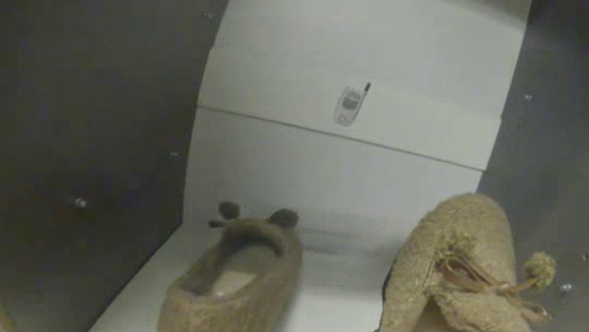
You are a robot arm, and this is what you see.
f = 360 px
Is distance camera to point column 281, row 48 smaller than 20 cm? nope
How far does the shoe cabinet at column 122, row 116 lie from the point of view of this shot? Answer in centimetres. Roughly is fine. 23 cm
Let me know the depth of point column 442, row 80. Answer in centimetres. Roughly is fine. 36 cm
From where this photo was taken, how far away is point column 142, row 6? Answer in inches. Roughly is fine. 8 in
